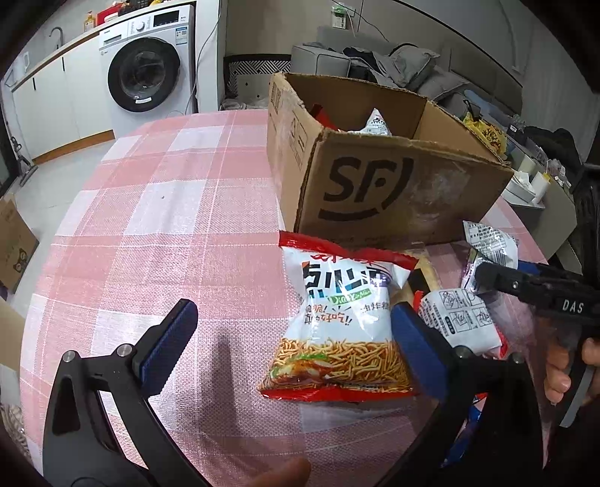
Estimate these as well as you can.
Estimate the camera's range to the surface at x=133, y=300.
(a) 4.0 inches
(b) 6.9 inches
b
Estimate the camera's range to the surface at x=161, y=284.
(a) 7.5 inches
(b) 4.9 inches
a
Estimate the camera's range to the surface at x=227, y=240.
(a) 9.2 inches
(b) 15.8 inches
a
Estimate the camera's range to the surface at x=383, y=362.
(a) 2.0 inches
(b) 4.4 inches
(c) 1.3 inches
(d) 3.0 inches
b
